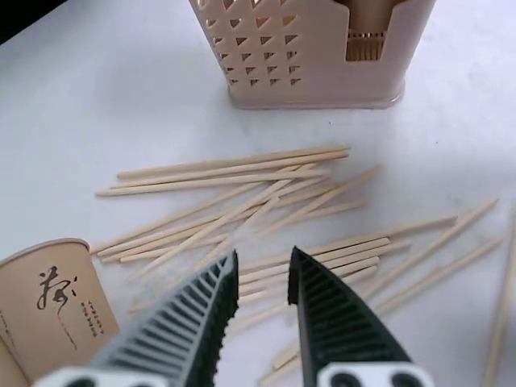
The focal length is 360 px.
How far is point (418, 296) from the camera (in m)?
0.249
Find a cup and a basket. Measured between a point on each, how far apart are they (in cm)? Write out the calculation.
Cup: at (48, 305), depth ~ 22.3 cm
Basket: at (307, 57), depth ~ 24.8 cm
Offset across the image ~ 22.8 cm
Depth offset = 24.8 - 22.3 = 2.5 cm
Total distance = sqrt(offset across the image**2 + depth offset**2) = sqrt(22.8**2 + 2.5**2) = 22.9 cm
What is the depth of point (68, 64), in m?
0.368
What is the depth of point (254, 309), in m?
0.264
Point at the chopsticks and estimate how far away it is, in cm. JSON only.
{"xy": [242, 202], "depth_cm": 29.0}
